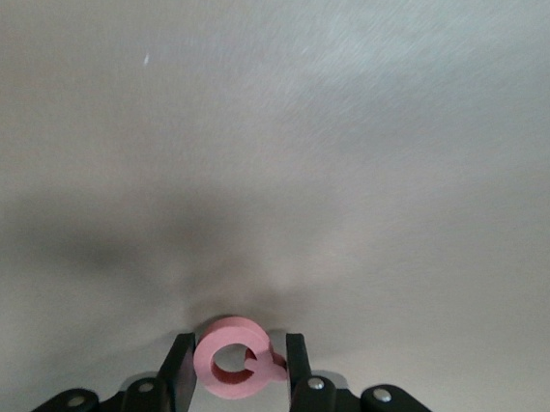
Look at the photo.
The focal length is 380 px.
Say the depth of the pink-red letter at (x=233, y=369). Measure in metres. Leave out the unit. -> 0.165
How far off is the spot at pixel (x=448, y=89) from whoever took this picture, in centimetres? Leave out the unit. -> 15.2
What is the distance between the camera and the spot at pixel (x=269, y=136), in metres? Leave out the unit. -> 0.150
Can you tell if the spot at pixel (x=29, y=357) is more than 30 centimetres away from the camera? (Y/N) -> N
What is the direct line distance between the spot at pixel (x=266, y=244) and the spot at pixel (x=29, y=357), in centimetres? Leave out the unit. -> 11.7
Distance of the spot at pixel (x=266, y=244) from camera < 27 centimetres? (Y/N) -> Y
